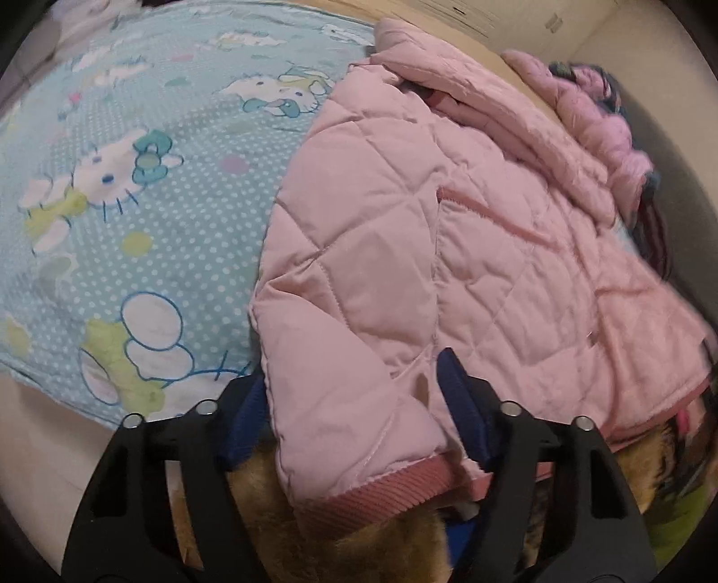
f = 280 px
From the camera's point of view, which is nearer: the spot at pixel (474, 306) or the spot at pixel (137, 405)? Tell me briefly.
Answer:
Closer: the spot at pixel (137, 405)
How far from the camera would you say the spot at pixel (245, 162) is? Answer in a sentence.
Answer:
The depth is 14.9 centimetres.
Quick one: the spot at pixel (413, 387) or the spot at pixel (477, 450), which is farther out from the camera? Answer in a sentence.
Answer:
It would be the spot at pixel (413, 387).
is the spot at pixel (447, 296) further away than 9 centimetres from cam
Answer:
yes
What distance is the spot at pixel (395, 249) from the camera at? Answer in a sentence.
Answer:
It's 13.0 centimetres away.
Estimate the distance that separates the spot at pixel (245, 162) and the spot at pixel (413, 387). Tell me briefly.
Answer:
Looks like 15.8 centimetres.
